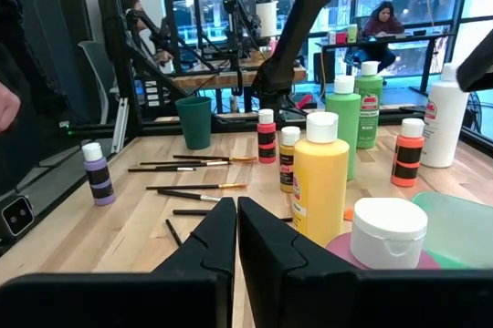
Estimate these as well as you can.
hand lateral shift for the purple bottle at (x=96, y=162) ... left by 0.192 m
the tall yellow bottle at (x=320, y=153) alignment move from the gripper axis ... right by 0.082 m / down by 0.027 m
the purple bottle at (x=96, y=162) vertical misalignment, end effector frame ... down by 0.104 m
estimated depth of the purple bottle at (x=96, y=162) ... 0.457 m
